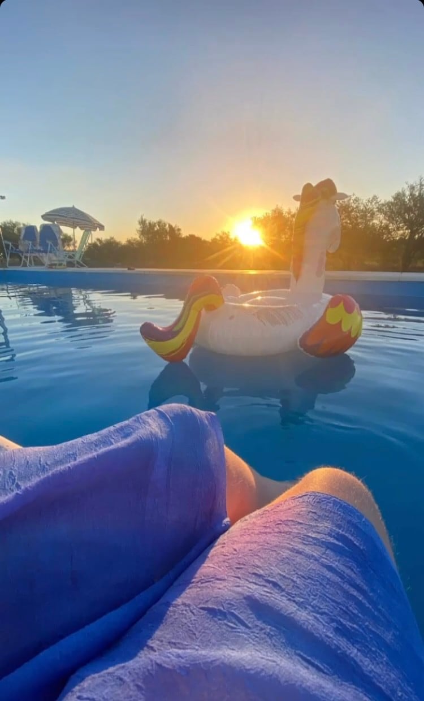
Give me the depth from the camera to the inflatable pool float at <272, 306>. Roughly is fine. 3.8 m
